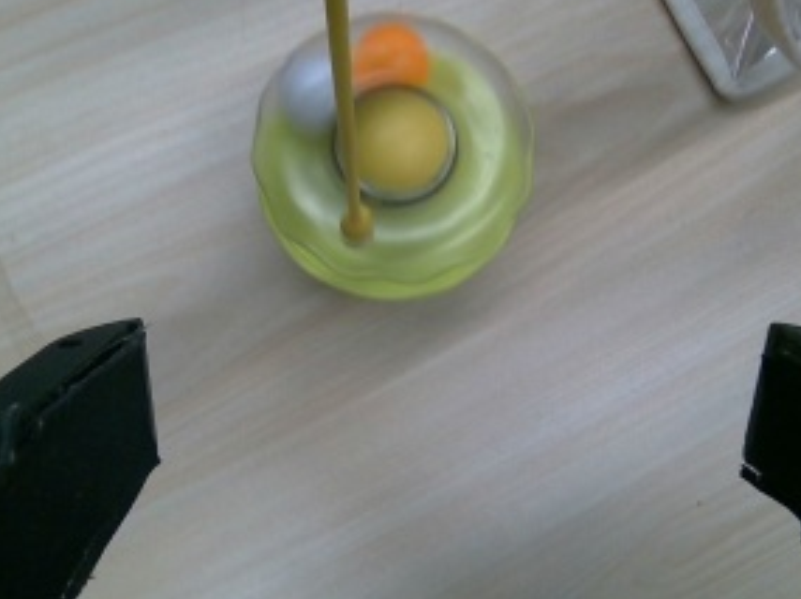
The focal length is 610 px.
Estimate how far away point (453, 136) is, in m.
0.18
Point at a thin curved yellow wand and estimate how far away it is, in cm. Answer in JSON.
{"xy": [358, 217], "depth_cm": 16.9}
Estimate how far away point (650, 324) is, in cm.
24.5
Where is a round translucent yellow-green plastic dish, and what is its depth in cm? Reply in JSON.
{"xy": [439, 234], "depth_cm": 18.0}
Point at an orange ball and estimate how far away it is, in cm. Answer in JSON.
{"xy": [392, 60], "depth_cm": 18.6}
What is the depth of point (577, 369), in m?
0.24
